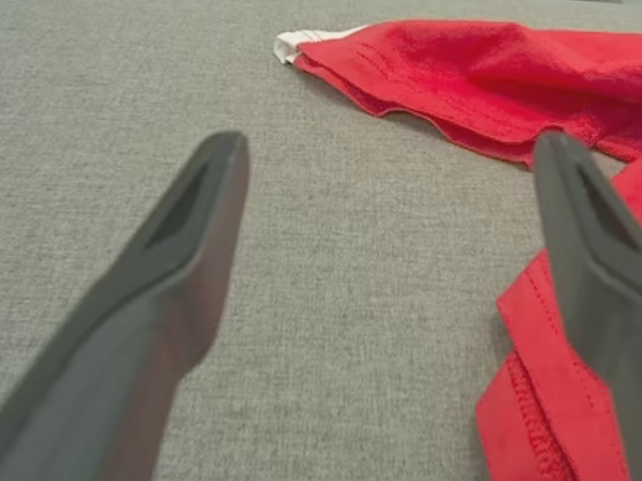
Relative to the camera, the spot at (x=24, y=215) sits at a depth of 0.24 metres.
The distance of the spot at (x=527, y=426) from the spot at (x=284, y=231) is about 0.10 metres.
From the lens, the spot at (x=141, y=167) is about 0.26 metres away.
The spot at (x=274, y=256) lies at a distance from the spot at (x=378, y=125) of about 0.08 metres.
